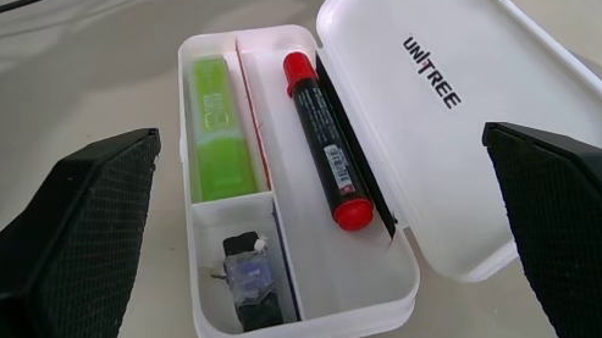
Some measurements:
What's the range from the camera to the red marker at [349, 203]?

Roughly 0.211 meters.

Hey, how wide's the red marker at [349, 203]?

Roughly 0.017 meters.

